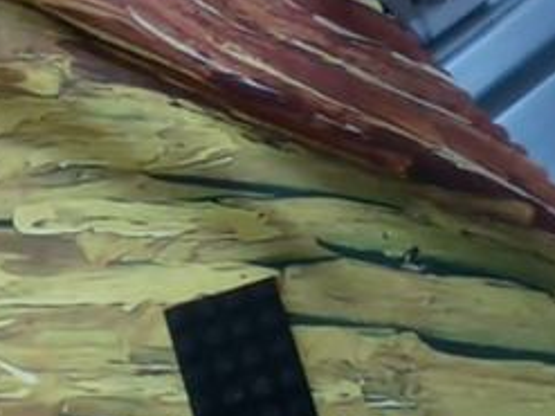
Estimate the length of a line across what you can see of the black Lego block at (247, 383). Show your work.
True size ≈ 3.0 cm
Opposite edges: (190, 400), (303, 368)
Size in the image = √((303 − 190)² + (400 − 368)²) = 117 px
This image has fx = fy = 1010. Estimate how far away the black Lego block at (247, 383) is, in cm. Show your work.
Depth = focal length × true size ÷ size in the image = 1010 × 3.0 ÷ 117 = 25.9 cm
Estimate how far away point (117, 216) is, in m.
0.269
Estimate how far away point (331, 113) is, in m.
0.281
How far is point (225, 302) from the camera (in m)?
0.267
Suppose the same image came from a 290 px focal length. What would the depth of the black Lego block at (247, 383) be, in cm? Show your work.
Depth = focal length × true size ÷ size in the image = 290 × 3.0 ÷ 117 = 7.4 cm
